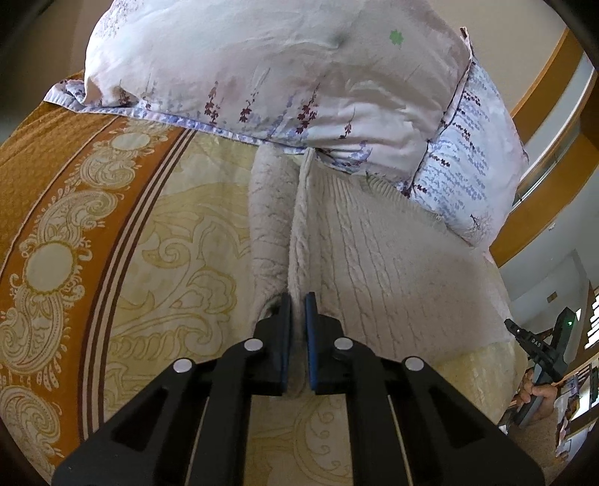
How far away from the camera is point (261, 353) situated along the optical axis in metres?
0.07

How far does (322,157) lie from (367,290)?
0.20m

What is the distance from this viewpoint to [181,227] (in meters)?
0.15

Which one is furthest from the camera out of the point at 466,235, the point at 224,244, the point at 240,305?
the point at 466,235

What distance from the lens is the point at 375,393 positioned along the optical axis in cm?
5.3

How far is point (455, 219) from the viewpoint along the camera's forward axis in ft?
1.25

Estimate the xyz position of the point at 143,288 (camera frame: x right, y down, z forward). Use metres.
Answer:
(-0.092, 0.026, 0.113)

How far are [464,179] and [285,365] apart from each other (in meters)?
0.45

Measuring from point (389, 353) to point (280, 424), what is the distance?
9.4cm

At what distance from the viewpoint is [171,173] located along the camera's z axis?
174 mm

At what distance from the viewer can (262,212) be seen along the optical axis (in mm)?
172

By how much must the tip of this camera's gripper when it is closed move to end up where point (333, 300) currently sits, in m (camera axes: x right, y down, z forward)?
(0.024, 0.003, 0.021)

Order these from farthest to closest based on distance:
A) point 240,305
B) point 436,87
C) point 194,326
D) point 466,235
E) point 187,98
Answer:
point 466,235
point 436,87
point 187,98
point 240,305
point 194,326

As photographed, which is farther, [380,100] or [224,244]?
[380,100]

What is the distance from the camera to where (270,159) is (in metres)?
0.20

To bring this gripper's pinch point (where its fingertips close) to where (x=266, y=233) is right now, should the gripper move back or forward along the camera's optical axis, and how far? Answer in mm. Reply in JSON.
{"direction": "forward", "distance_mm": 30}

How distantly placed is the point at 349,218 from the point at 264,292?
5.03 inches

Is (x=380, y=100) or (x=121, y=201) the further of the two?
(x=380, y=100)

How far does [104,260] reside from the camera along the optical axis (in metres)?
0.11

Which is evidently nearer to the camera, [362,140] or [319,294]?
[319,294]

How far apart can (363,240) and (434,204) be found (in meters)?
0.25

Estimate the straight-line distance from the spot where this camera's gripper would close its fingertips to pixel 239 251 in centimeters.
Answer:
6.0

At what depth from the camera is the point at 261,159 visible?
0.672ft

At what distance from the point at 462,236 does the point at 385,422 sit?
52.9 cm

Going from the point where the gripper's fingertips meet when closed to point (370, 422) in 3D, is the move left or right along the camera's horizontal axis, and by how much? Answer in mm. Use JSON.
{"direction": "right", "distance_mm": 19}

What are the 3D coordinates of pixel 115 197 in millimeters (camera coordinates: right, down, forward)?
(-141, -36, 133)

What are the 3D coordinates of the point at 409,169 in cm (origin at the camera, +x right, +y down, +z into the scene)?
(17.6, -11.9, 32.0)
